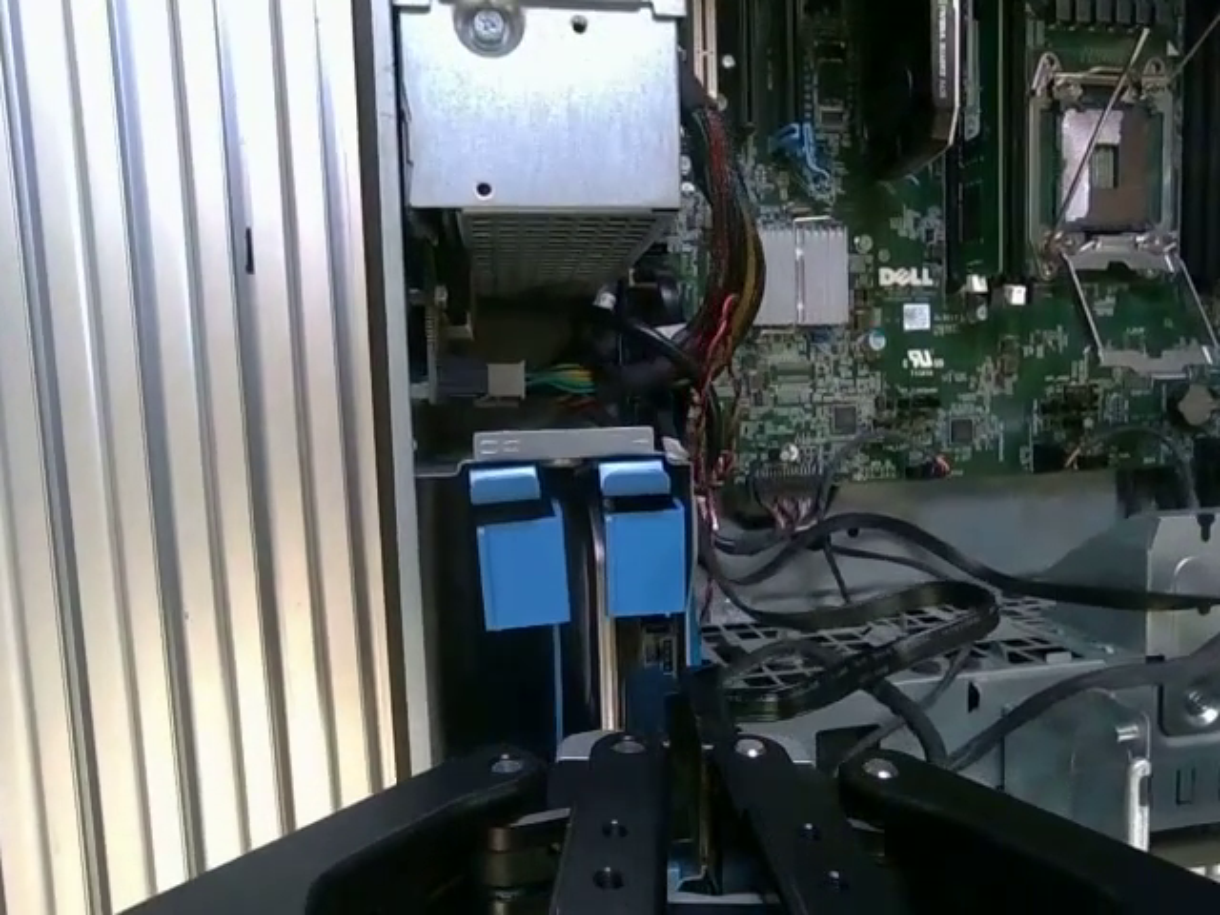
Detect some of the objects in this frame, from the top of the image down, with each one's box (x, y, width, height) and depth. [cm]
- corrugated metal panel: [0, 0, 393, 915], 31.4 cm
- green motherboard: [721, 0, 495, 480], 34.5 cm
- silver metal power supply: [396, 0, 288, 295], 16.8 cm
- cpu socket: [1026, 53, 194, 323], 34.9 cm
- multicolored wire bundle: [677, 97, 89, 395], 25.9 cm
- multicolored wire bundle: [526, 362, 69, 34], 25.5 cm
- black cable: [814, 429, 107, 89], 33.5 cm
- black cable: [700, 520, 247, 244], 26.4 cm
- black cable: [713, 526, 78, 31], 33.3 cm
- black cable: [949, 637, 271, 135], 23.9 cm
- black cable: [757, 639, 192, 127], 26.6 cm
- black cable: [839, 646, 133, 118], 26.8 cm

